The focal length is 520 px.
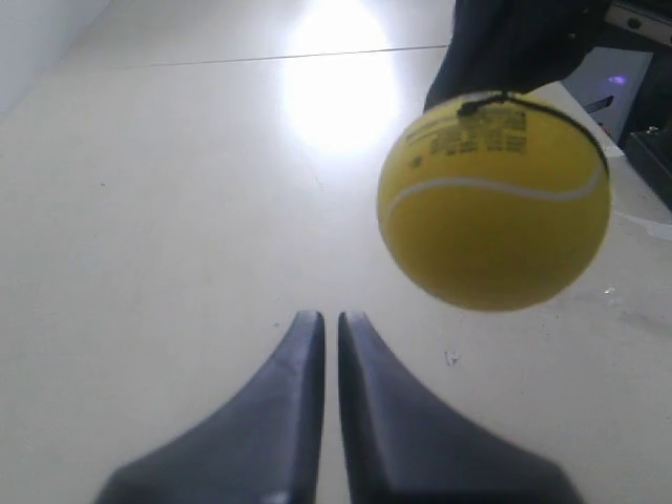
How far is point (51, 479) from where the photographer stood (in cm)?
29.8

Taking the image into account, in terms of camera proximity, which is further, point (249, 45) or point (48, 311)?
point (249, 45)

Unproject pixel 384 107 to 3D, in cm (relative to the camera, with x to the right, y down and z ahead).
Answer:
(6.0, -14.4, 61.3)

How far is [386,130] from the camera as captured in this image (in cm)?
57.3

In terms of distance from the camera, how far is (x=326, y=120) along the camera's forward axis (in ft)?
1.972

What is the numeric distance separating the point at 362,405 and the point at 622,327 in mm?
340

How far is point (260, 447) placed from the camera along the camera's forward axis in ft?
0.199

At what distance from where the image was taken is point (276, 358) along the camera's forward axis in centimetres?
8.9

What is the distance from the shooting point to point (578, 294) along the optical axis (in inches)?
14.80

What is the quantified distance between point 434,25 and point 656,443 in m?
0.669

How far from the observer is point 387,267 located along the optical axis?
40.9cm

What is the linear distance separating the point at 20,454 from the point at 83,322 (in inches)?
3.88

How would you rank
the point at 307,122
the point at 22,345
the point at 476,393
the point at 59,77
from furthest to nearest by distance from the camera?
the point at 59,77, the point at 307,122, the point at 22,345, the point at 476,393

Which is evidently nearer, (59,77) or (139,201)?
(139,201)

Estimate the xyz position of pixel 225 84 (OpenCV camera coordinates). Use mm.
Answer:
(-145, -193, 692)

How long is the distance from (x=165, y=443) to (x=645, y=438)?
27.6 cm

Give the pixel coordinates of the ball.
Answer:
[494, 201]

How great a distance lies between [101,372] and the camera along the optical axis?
0.351 m
